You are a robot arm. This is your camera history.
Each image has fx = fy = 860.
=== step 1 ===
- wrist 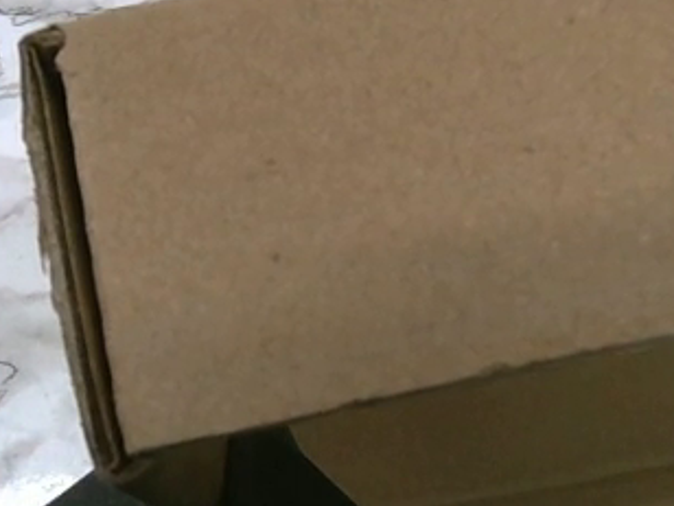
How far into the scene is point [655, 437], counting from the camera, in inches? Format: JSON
{"answer_in": 7.0}

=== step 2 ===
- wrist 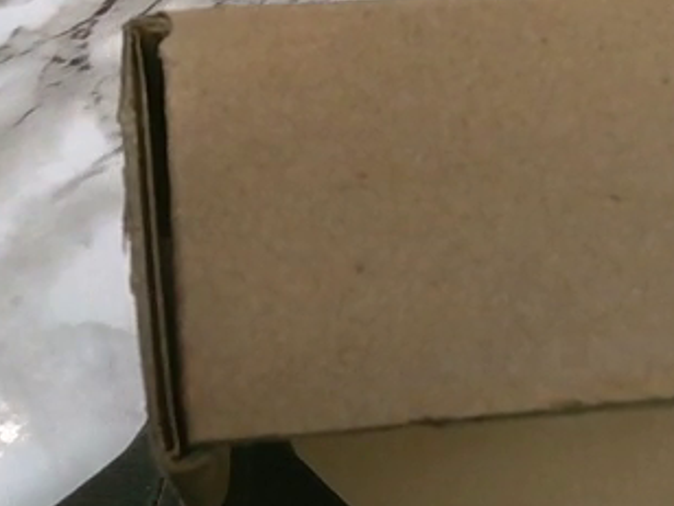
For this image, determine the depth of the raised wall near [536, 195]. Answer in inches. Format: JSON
{"answer_in": 3.1}

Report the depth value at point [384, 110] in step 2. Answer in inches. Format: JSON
{"answer_in": 3.1}

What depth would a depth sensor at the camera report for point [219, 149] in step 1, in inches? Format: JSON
{"answer_in": 2.1}

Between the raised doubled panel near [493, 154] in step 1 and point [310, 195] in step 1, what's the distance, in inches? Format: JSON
{"answer_in": 0.5}

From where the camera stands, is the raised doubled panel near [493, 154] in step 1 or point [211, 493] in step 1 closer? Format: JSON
{"answer": "raised doubled panel near [493, 154] in step 1"}

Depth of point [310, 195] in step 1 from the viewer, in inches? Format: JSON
{"answer_in": 2.1}

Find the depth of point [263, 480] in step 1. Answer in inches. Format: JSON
{"answer_in": 3.8}

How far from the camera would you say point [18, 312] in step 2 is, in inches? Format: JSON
{"answer_in": 7.2}

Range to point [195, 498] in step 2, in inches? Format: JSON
{"answer_in": 3.4}

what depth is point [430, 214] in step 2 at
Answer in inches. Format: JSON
{"answer_in": 3.1}

